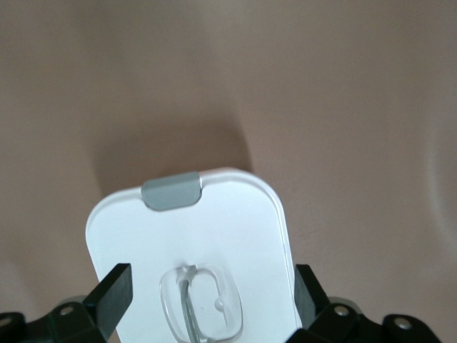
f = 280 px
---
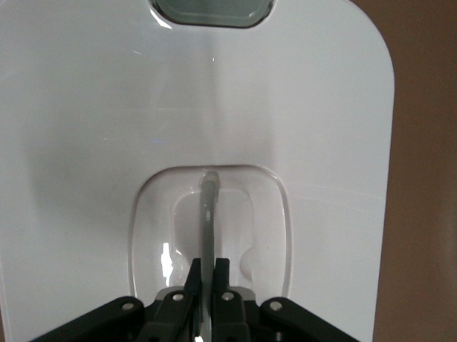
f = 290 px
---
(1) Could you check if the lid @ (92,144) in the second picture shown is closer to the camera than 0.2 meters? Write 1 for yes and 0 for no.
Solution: 1
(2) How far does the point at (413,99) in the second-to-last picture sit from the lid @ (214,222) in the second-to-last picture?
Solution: ~0.37 meters.
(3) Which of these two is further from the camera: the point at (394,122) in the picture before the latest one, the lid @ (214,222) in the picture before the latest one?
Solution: The point at (394,122) in the picture before the latest one.
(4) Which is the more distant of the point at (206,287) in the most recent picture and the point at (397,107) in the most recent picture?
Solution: The point at (397,107) in the most recent picture.
